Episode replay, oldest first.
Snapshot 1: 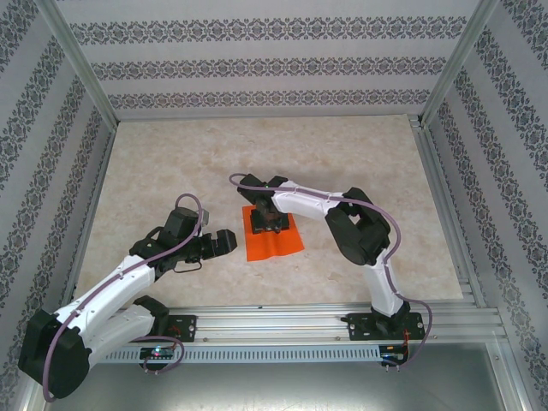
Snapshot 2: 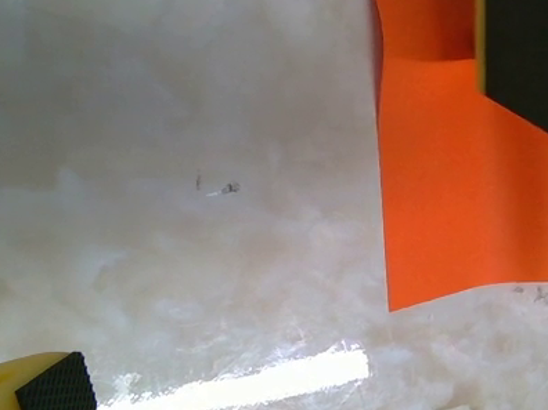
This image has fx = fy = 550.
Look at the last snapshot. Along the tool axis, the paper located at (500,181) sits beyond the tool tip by 13.2 cm.
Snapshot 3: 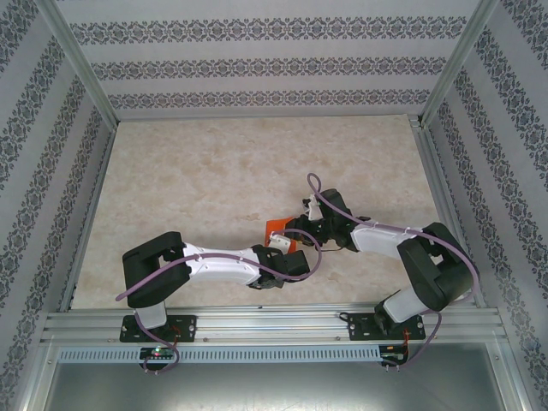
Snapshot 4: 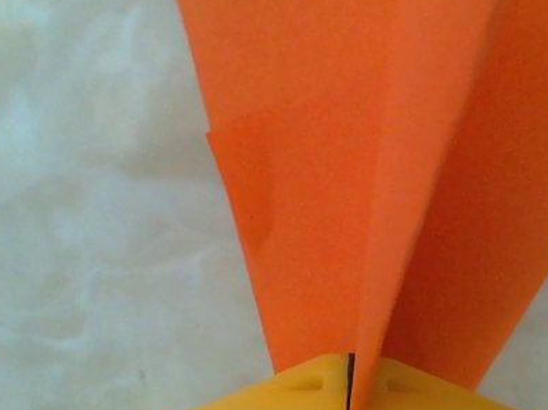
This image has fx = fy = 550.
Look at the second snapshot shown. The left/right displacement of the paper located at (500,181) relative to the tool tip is 5.9 cm right.
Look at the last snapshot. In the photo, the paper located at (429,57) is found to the right of the gripper.
